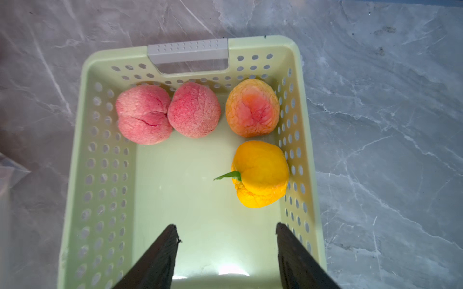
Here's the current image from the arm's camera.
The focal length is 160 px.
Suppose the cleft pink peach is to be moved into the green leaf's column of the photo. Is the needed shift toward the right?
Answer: Yes
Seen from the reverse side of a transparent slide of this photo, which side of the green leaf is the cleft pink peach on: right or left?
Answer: Right
